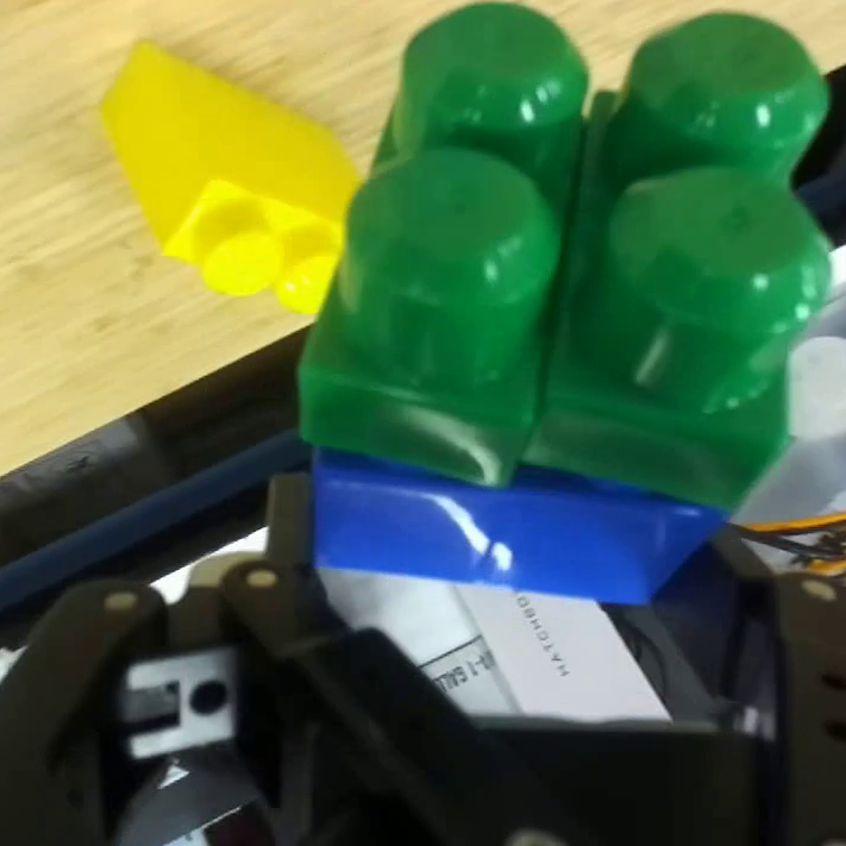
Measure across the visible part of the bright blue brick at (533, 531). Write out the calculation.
Physical span ≈ 5.9 cm
Edges: (315, 504), (694, 551)
Span in pixels = √((694 − 315)² + (551 − 504)²) = 382 px
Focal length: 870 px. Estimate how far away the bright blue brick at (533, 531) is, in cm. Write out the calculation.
Distance from the camera = focal length × physical span ÷ span in pixels = 870 × 5.9 ÷ 382 = 13.4 cm
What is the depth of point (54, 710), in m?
0.093
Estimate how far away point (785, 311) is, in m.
0.096
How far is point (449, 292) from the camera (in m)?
0.098
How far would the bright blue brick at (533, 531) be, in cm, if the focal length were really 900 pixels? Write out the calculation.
Distance from the camera = focal length × physical span ÷ span in pixels = 900 × 5.9 ÷ 382 = 13.9 cm
